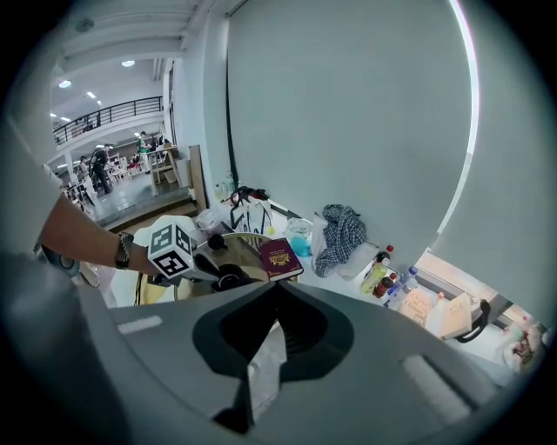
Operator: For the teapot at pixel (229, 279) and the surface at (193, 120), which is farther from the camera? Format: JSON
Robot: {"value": "surface at (193, 120)"}
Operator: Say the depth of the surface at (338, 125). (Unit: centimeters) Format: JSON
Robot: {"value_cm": 51.2}
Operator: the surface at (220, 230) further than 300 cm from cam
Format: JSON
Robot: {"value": false}
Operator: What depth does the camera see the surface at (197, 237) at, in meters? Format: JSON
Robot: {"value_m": 0.863}
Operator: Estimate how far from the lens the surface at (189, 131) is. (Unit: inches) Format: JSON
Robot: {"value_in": 59.4}
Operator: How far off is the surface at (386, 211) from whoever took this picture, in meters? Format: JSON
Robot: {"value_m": 0.489}
